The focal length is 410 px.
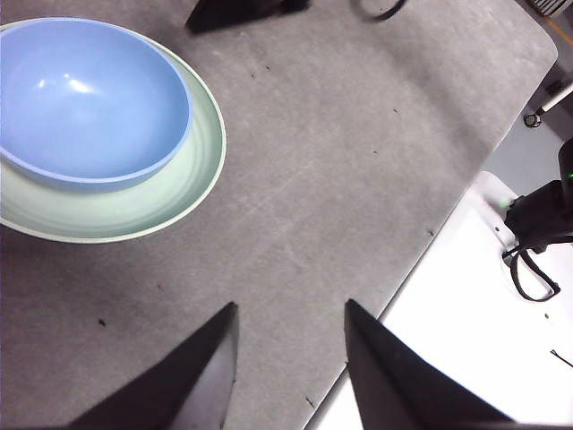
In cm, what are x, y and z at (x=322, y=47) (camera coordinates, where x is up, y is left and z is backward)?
(20.3, -3.6, -49.1)

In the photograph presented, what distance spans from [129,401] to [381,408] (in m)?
0.050

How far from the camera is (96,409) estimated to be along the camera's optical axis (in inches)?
2.81

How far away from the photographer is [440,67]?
1.895ft

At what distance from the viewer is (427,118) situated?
51.5cm

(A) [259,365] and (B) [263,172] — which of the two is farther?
(B) [263,172]

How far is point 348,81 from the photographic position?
0.483m

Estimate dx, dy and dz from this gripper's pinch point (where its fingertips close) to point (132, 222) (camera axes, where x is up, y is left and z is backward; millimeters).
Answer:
(25, 111, -156)

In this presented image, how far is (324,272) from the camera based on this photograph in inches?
14.15

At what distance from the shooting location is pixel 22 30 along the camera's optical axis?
10.73 inches

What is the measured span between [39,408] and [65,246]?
10.3 cm

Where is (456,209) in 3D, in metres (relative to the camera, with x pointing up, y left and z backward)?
(0.007, -0.188, -0.470)

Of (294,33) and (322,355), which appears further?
(294,33)

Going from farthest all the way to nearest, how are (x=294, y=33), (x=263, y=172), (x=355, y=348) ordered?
(x=294, y=33), (x=263, y=172), (x=355, y=348)

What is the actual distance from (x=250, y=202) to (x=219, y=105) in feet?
0.339

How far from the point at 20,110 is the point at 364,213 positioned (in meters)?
0.299

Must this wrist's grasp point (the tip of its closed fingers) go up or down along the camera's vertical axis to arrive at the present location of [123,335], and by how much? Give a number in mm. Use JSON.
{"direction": "down", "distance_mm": 51}

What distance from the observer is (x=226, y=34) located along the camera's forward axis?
432mm

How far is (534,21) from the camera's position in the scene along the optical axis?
78.3cm

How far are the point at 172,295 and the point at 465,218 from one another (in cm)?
33.7

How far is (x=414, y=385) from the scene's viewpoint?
0.076 m

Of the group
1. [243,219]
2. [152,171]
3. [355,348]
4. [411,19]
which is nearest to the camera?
[355,348]

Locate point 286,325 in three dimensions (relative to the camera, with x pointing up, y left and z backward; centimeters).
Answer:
(-8.8, 0.6, -32.5)

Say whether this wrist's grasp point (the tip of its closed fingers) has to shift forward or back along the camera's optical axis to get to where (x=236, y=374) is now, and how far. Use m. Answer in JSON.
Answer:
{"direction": "forward", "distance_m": 0.171}

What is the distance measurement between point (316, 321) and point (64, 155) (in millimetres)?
231

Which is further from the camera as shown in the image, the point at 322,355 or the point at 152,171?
the point at 322,355

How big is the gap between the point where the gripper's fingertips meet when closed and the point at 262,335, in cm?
20.2
